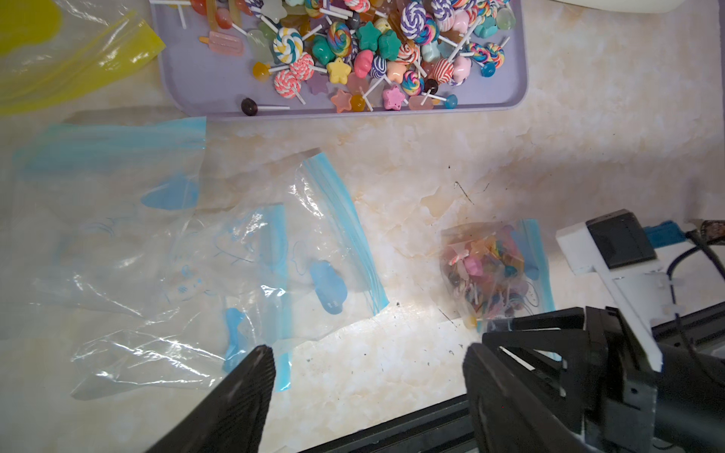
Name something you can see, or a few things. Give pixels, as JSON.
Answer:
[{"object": "clear ziploc bag", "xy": [490, 271]}]

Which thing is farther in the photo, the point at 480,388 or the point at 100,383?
the point at 100,383

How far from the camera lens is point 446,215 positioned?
290 millimetres

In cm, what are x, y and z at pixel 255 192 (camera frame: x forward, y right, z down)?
(23.9, -10.2, -2.4)

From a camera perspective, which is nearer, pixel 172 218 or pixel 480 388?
pixel 480 388

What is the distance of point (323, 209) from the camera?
0.255 m

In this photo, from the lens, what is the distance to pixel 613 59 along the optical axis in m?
0.349

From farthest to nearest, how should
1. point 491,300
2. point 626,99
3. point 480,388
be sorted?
point 626,99 > point 491,300 > point 480,388

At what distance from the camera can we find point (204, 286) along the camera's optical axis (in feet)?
0.753

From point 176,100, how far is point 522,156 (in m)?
0.370

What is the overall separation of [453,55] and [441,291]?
0.762 ft

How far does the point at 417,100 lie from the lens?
27.1 cm

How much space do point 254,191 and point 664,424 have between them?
322 mm

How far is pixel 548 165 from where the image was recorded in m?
0.324

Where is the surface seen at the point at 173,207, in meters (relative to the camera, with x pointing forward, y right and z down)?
(0.222, -0.167, -0.010)

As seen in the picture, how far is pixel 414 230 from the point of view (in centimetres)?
28.0

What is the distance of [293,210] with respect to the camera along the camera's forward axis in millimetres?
248

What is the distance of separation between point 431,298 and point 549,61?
317mm
